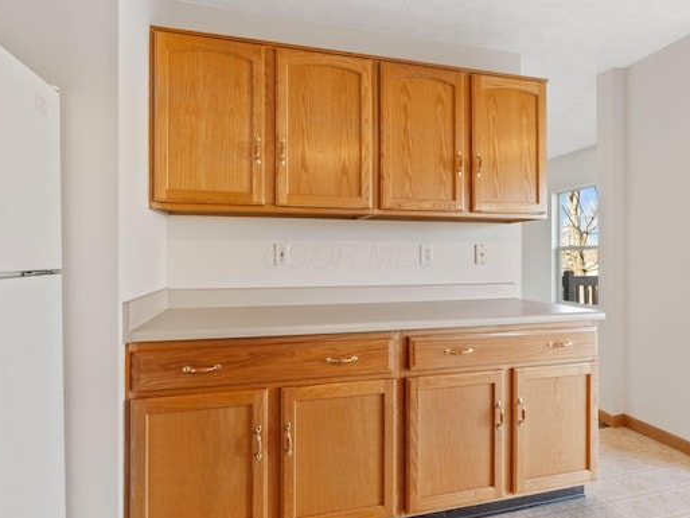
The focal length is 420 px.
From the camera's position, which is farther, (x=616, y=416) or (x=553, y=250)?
(x=553, y=250)

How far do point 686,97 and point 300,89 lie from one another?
229 centimetres

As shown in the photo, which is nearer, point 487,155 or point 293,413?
point 293,413

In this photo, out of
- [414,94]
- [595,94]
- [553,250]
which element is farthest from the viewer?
[553,250]

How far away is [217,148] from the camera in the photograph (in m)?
1.77

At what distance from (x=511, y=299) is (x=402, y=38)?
1603 millimetres

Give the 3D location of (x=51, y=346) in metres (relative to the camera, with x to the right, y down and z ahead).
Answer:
(-0.84, 0.25, 1.22)

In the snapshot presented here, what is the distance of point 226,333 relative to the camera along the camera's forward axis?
1503 millimetres

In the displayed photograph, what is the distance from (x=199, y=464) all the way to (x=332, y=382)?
0.54 m

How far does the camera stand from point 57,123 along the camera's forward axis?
1.24 meters

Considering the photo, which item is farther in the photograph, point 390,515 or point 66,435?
point 390,515

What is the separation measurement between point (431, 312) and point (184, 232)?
48.6 inches

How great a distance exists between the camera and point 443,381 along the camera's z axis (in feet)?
5.73

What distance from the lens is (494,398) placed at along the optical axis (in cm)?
181

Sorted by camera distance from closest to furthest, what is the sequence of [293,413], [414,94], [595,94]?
1. [293,413]
2. [414,94]
3. [595,94]

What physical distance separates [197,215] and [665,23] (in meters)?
2.71

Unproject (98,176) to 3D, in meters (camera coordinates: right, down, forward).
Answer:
(-0.78, -0.26, 1.34)

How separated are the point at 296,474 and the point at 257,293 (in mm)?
860

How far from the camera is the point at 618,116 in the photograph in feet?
9.45

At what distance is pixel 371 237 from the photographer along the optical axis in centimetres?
230

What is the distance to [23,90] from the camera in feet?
3.52

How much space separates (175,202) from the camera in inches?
68.3

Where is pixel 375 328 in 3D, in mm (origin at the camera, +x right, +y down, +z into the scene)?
(122, 275, 1661)
